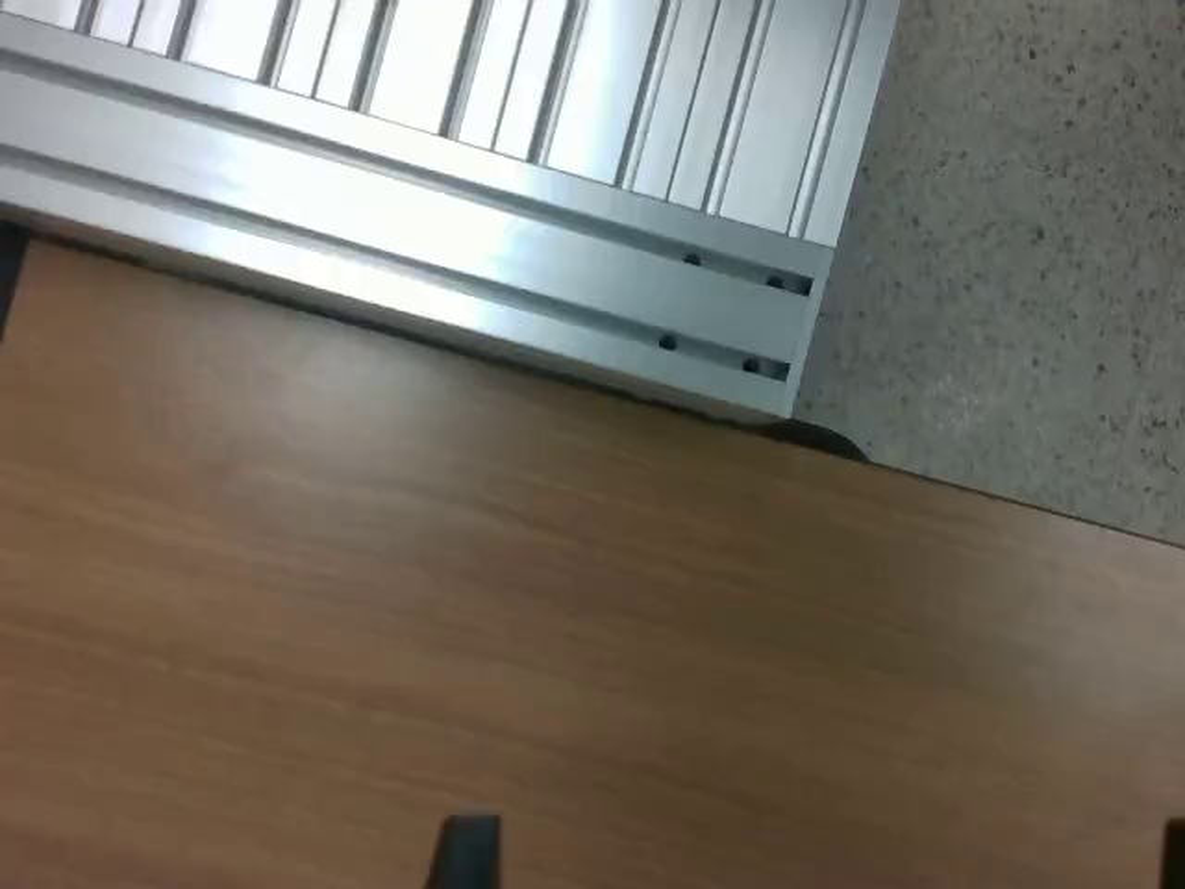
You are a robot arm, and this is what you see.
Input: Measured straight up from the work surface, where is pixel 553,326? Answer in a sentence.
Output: It's 6.2 centimeters up.
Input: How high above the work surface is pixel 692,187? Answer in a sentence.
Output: It's 4.8 centimeters up.
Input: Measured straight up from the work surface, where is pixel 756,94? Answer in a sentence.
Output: Its height is 4.9 centimeters.
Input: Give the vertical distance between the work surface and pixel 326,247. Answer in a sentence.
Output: Its height is 5.2 centimeters.
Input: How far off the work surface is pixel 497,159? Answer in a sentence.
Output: Its height is 6.3 centimeters.
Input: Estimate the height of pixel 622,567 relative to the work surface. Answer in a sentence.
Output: It's 0.0 centimeters up.
